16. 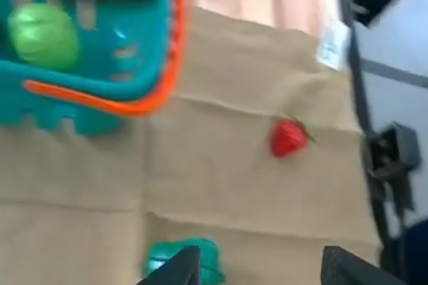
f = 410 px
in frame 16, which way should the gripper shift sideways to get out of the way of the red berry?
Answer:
Left
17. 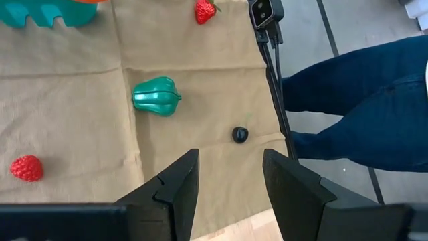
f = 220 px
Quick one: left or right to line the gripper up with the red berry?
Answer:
Left
